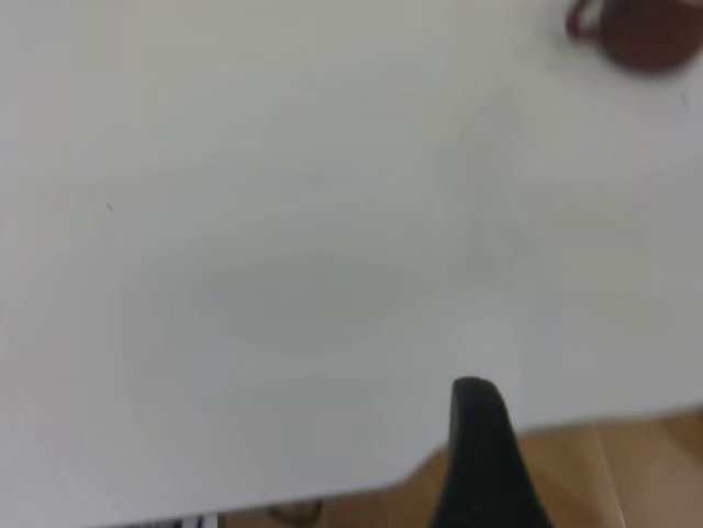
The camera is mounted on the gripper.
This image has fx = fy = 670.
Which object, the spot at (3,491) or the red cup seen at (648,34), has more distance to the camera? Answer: The red cup seen at (648,34)
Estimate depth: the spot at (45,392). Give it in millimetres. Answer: Approximately 469 mm
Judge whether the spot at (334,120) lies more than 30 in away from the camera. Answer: No
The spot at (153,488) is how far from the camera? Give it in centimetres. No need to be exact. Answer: Approximately 44 cm
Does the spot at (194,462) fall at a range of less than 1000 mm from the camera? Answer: Yes
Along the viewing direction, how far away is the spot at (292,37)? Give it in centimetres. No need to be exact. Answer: Approximately 59 cm
